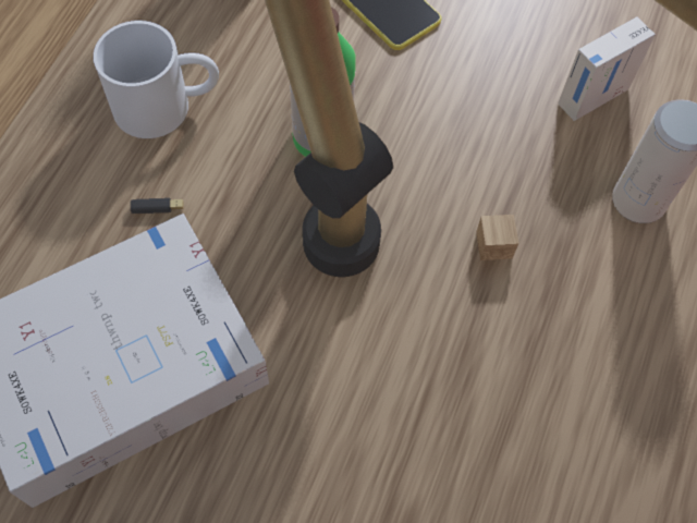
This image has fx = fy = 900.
Input: Give the depth of the block located at (x=497, y=236) relative to the camera. Use a full sentence.
Output: Along the camera's viewing axis, the block located at (x=497, y=236) is 83.6 centimeters out.
Input: Looking at this photo, what's the depth of the box located at (x=105, y=360)? Use a full sentence.
Output: In camera coordinates, the box located at (x=105, y=360) has a depth of 74.2 centimeters.
Input: Please estimate how far the block located at (x=497, y=236) lies from the box located at (x=105, y=360). Use a full sentence.
Output: Between the block located at (x=497, y=236) and the box located at (x=105, y=360), the distance is 36.7 centimeters.
Input: Is the can located at (x=663, y=160) less than 50 centimeters away from where the picture was taken?
Output: no
